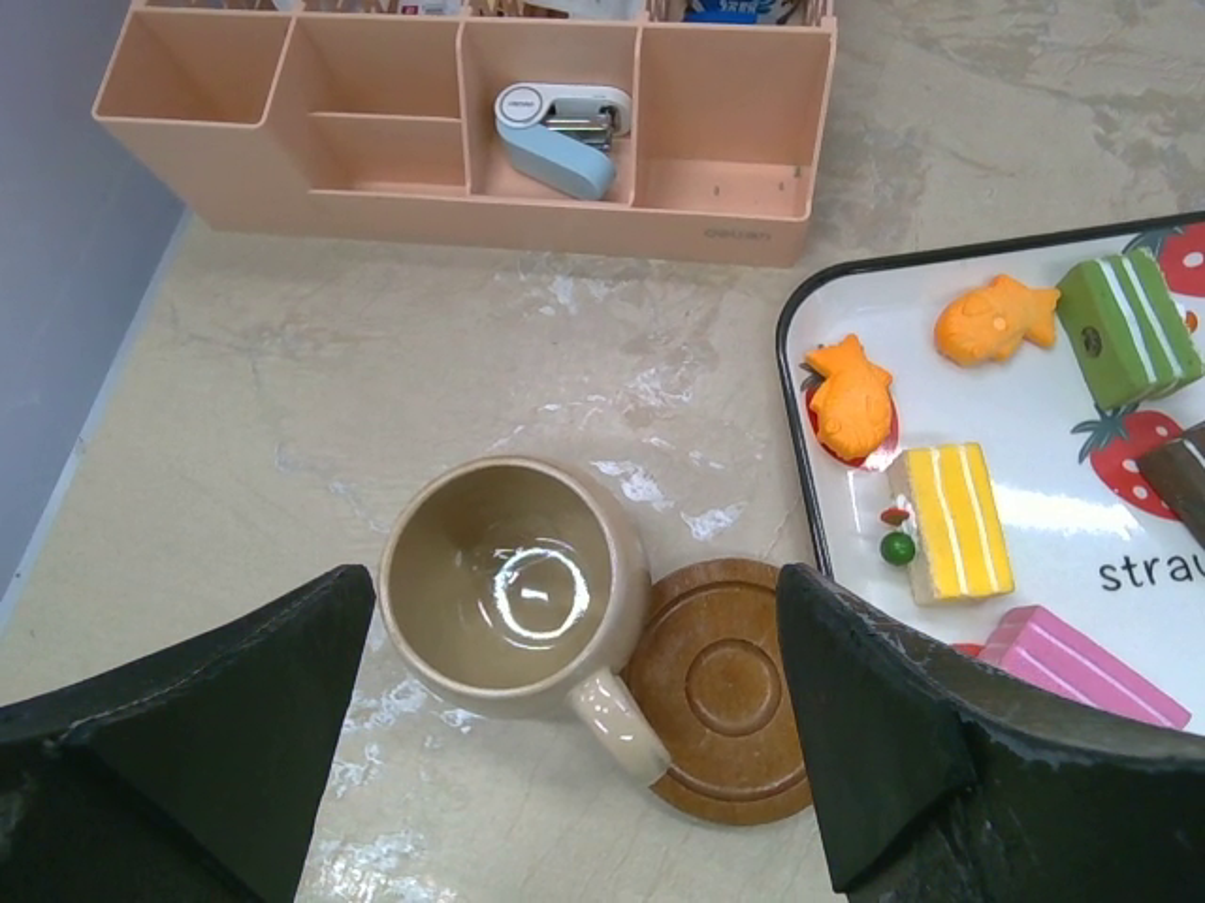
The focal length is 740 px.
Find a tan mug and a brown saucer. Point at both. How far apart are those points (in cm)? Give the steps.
Tan mug: pixel (516, 587), depth ≈ 32.8 cm
Brown saucer: pixel (705, 668), depth ≈ 31.8 cm
Offset across the image ≈ 9.0 cm
Depth offset = 32.8 - 31.8 = 1.0 cm
Straight-line distance = sqrt(offset across the image^2 + depth offset^2) = sqrt(9.0^2 + 1.0^2) = 9.1 cm
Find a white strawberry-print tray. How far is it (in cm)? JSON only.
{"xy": [1102, 555], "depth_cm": 32.0}
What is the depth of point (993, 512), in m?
0.303
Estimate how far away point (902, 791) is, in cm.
8.6
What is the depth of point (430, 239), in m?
0.392
